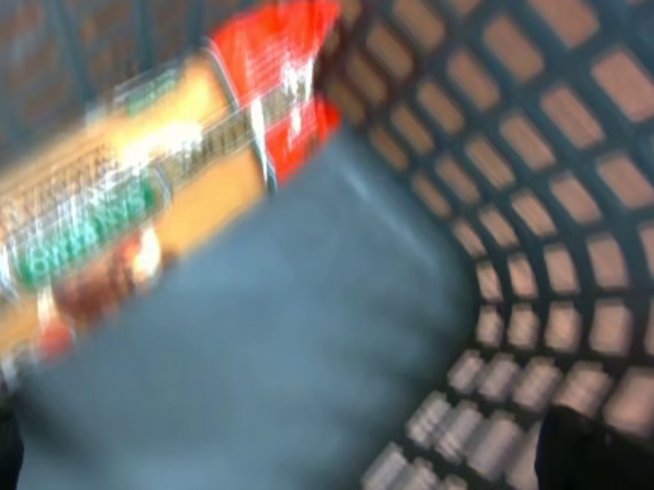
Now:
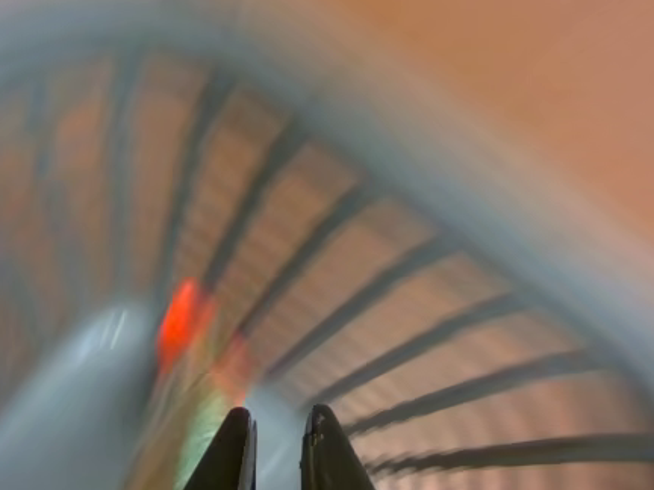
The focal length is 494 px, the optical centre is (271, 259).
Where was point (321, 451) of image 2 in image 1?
on the gripper
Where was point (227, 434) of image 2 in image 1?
on the gripper
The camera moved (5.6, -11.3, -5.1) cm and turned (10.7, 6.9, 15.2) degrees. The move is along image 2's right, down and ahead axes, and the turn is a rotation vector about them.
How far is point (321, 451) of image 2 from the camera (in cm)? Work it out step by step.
In image 1: it moves with the camera, so can't triangulate
Depth ≈ 7.5 cm
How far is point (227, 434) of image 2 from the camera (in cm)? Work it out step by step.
In image 1: it moves with the camera, so can't triangulate
Depth ≈ 8.1 cm
